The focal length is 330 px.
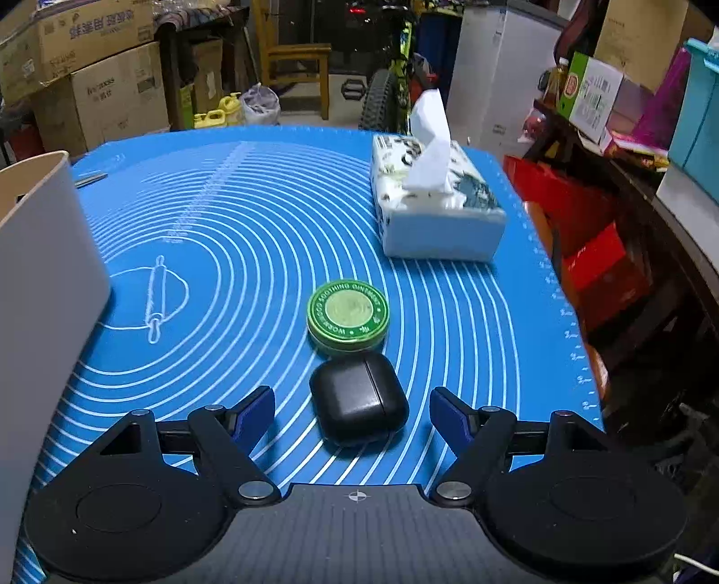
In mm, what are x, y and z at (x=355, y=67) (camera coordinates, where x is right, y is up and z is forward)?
(-20, 2143, 2301)

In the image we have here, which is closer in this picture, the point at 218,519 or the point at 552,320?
the point at 218,519

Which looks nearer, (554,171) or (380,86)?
(380,86)

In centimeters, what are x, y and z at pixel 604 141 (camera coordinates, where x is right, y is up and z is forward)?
(54.5, 38.9, 51.5)

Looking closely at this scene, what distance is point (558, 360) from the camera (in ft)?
0.654

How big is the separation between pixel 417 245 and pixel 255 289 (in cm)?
11.8

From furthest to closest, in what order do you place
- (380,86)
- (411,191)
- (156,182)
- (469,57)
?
(469,57) > (380,86) > (156,182) > (411,191)

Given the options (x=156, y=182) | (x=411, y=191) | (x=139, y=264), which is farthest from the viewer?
(x=156, y=182)

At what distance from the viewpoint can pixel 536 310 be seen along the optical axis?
8.90 inches

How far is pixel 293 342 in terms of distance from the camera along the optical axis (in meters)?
0.197

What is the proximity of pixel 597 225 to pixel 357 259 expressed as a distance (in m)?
0.797

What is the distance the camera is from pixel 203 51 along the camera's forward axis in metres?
0.965

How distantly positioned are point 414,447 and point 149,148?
0.509 meters

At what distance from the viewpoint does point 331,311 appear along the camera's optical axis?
19.0 centimetres

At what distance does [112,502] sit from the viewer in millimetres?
44

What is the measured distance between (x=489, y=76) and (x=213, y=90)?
117.2 cm

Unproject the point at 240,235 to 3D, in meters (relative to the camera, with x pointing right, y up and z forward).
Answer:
(-0.095, 0.067, 0.257)

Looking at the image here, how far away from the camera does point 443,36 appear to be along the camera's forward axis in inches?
51.40

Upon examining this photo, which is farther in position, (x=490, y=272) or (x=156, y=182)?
(x=156, y=182)

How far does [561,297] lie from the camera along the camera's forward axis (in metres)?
0.238

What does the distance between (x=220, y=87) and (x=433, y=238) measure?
62.17 inches

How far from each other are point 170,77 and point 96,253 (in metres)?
1.096

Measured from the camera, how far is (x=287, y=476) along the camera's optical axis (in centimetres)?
14.7
